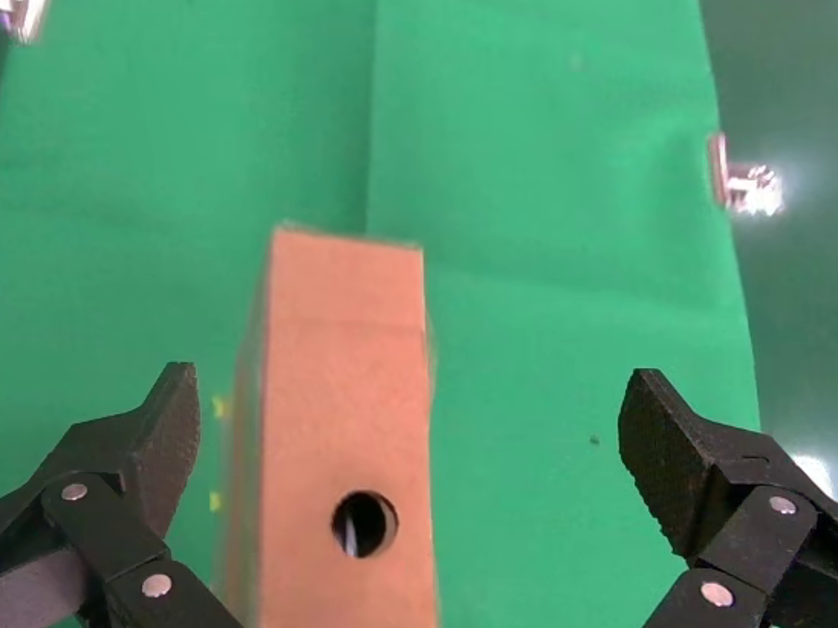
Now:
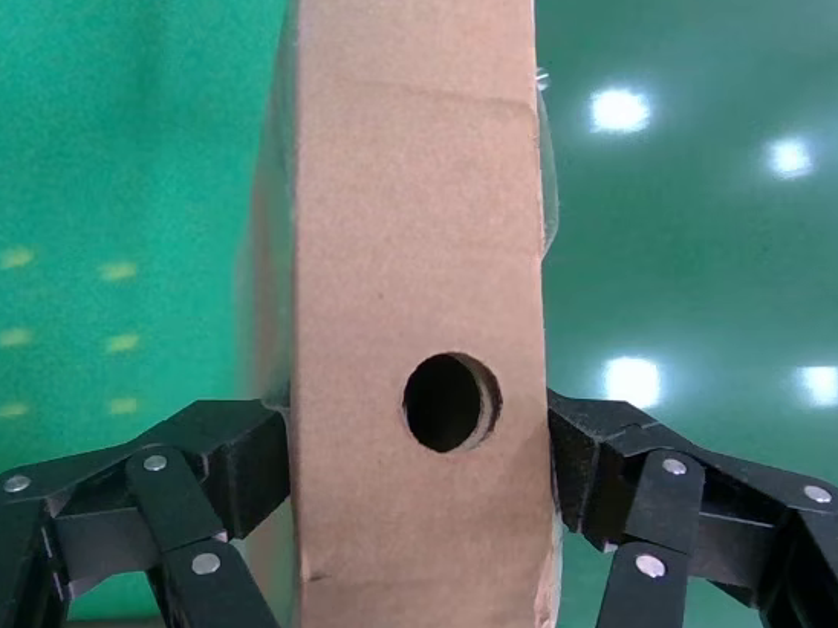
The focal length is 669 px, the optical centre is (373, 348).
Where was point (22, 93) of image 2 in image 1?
[245, 210]
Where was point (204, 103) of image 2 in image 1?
[434, 210]
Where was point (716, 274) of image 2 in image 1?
out of view
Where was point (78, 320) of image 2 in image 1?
hidden
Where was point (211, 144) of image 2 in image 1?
[443, 255]
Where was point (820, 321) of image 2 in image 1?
out of view
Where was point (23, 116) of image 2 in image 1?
[246, 235]
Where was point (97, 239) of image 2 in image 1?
hidden
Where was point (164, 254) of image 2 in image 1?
hidden
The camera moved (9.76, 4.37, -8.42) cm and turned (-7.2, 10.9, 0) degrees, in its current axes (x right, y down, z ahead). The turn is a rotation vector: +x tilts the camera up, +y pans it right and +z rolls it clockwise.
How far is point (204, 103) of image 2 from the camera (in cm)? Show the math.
Match in image 1: (434, 210)
Lens distortion: small
Corrected for the turn = (434, 210) rotated by (7.2, -10.9, 0) degrees = (306, 119)
Disparity in x = 306 − 204 = 102 px
Pixels from centre = 306 − 373 = -67 px
Depth = (focal length × move right − pixels from centre × move ahead) / disparity = (669 × 9.76 − (-67) × (-8.42)) / 102 = (6529.44 − 564.14) / 102 = 5965.3 / 102 = 58.5 cm
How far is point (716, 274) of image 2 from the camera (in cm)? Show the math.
Match in image 1: out of view, so can't triangulate
Depth by eye ≈ 75.3 cm
